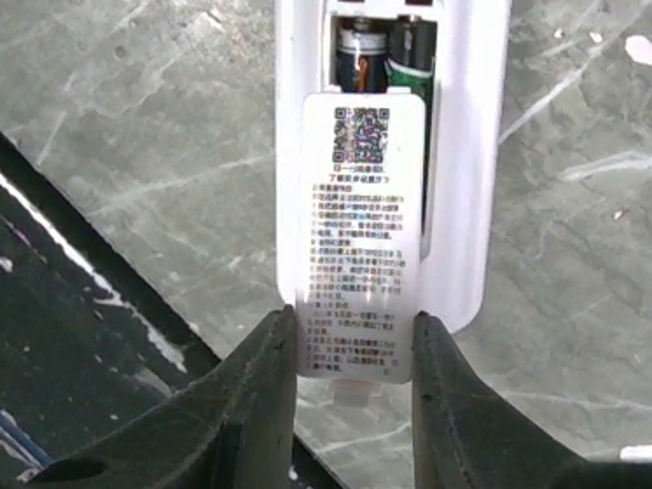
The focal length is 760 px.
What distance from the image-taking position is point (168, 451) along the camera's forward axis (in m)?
0.082

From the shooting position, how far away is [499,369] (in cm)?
19.5

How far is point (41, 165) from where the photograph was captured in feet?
0.666

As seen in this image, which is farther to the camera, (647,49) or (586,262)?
(586,262)

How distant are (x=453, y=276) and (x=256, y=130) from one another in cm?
6.0

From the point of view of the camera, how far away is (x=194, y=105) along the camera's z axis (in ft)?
0.614

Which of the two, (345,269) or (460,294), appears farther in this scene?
(460,294)

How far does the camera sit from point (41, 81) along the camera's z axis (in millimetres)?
194

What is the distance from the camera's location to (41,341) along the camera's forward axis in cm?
22.3

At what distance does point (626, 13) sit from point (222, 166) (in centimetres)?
10.1

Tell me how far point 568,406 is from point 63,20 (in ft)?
0.523

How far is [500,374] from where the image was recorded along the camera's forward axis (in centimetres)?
19.6

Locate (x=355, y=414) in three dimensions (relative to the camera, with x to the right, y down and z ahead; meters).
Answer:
(0.009, 0.047, 0.210)

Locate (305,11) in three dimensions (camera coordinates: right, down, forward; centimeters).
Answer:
(-0.4, -4.7, 15.3)

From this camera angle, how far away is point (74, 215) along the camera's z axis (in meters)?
0.207

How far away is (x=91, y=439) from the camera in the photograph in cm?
23.2

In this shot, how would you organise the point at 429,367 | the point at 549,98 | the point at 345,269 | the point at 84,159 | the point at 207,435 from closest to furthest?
1. the point at 207,435
2. the point at 429,367
3. the point at 345,269
4. the point at 549,98
5. the point at 84,159

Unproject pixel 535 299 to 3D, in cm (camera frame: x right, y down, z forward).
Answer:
(5.3, 1.4, 18.6)

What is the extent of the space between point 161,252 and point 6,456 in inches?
3.39

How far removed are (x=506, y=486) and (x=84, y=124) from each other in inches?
6.22

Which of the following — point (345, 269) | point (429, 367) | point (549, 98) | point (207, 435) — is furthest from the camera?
point (549, 98)

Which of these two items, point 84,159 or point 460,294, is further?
point 84,159

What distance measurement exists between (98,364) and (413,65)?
0.129 m
